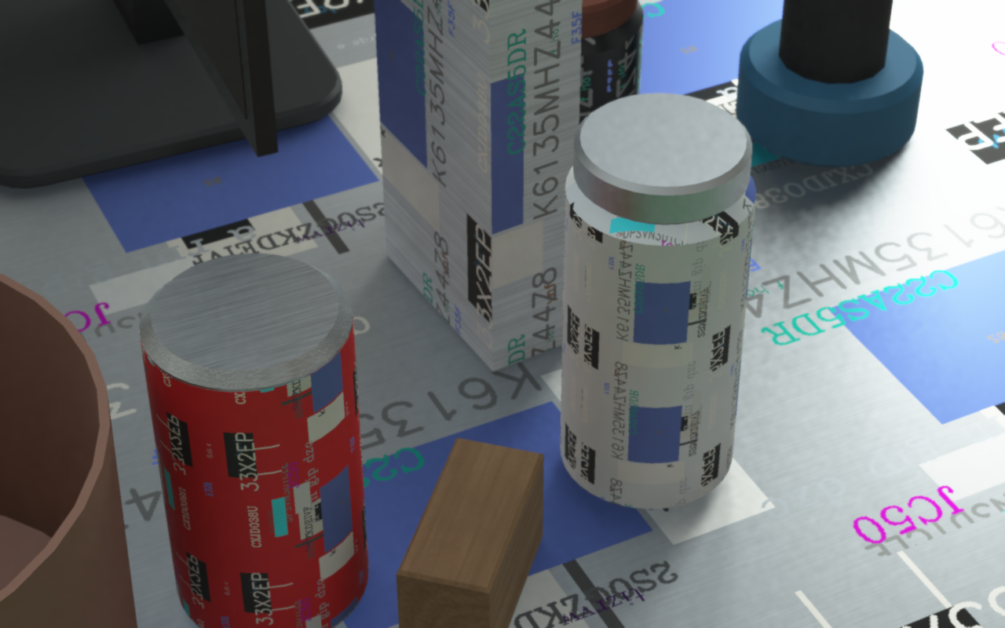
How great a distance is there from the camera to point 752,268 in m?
0.857

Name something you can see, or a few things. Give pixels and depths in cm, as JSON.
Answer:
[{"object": "can", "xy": [258, 442], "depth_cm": 63.3}, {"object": "block", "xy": [473, 540], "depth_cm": 67.7}]

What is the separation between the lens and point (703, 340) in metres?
0.694

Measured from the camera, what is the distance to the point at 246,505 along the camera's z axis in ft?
2.131

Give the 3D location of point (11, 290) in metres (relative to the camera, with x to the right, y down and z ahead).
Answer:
(-0.157, -0.008, 0.664)

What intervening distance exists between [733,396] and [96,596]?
0.240 meters

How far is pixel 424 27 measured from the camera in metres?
0.756

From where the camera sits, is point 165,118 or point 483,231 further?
point 165,118

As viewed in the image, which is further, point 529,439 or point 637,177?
point 529,439

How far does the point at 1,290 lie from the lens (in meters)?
0.668

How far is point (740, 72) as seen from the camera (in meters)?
0.921

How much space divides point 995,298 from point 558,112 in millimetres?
213

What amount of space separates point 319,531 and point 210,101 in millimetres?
326

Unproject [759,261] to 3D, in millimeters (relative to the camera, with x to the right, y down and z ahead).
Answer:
(107, -22, 861)

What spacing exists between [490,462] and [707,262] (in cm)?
10.3

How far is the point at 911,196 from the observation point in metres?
0.896

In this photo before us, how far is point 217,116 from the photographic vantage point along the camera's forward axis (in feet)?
3.046
